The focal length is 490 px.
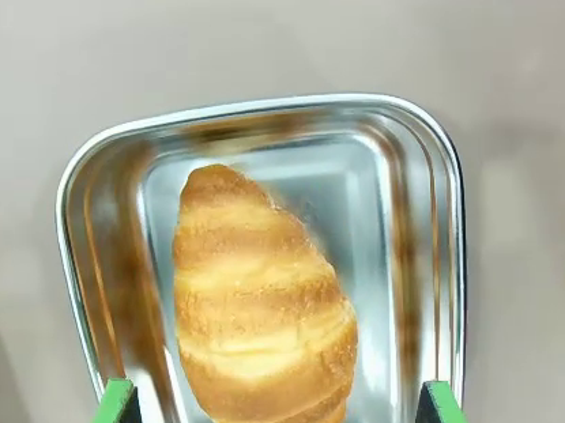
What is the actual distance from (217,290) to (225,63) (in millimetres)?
91

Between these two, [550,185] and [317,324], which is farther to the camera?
[550,185]

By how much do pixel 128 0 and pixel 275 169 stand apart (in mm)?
95

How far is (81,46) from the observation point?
7.50 inches

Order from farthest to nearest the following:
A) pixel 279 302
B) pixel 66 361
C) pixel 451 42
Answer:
pixel 66 361 → pixel 451 42 → pixel 279 302

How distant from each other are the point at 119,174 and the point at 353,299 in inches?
4.27

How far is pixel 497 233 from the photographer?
8.06 inches

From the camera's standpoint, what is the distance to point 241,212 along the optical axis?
0.556ft

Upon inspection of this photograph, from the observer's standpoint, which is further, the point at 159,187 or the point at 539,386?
the point at 539,386

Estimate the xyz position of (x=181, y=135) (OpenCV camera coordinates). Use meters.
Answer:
(-0.035, -0.027, 0.169)

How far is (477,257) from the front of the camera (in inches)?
8.14

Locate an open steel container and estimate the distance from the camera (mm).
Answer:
(439, 191), 157 mm

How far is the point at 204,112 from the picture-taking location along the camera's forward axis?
0.467 ft

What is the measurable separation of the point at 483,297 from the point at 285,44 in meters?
0.141

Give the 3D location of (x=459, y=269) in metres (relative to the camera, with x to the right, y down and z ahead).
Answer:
(0.057, 0.018, 0.152)

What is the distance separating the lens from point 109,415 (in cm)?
10.9

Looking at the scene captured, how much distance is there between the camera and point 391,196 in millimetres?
193

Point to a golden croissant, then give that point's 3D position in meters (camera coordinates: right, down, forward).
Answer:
(263, 318), at (-0.006, 0.036, 0.161)

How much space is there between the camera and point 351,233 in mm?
201
